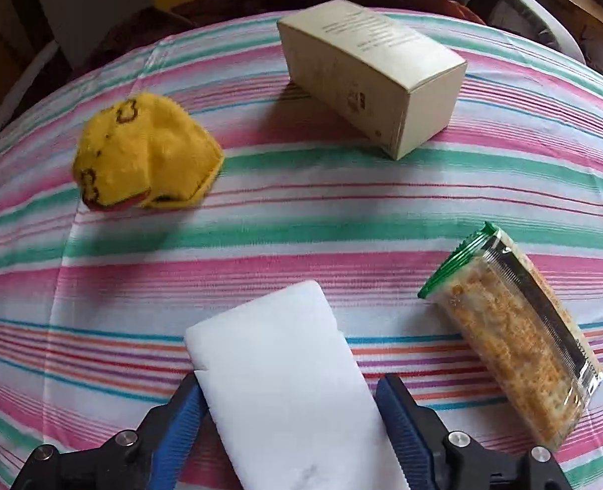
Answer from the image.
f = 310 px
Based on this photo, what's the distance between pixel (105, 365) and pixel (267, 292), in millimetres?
106

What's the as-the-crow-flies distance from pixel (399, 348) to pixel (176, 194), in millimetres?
140

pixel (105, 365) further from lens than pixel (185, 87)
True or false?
False.

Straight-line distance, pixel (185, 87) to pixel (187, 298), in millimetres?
176

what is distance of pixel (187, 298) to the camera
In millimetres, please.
150

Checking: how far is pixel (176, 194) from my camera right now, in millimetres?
158

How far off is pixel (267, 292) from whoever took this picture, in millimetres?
147

